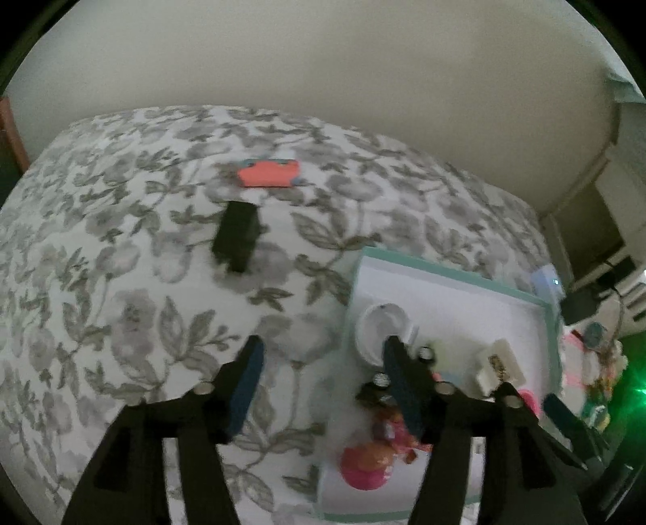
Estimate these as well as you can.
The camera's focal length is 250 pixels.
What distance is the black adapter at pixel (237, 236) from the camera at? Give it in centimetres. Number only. 19.8
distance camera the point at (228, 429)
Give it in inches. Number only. 2.4
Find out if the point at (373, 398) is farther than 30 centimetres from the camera nope
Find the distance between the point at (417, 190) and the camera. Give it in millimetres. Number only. 313
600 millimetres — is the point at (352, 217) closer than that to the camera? yep
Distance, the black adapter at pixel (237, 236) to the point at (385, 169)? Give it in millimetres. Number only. 234
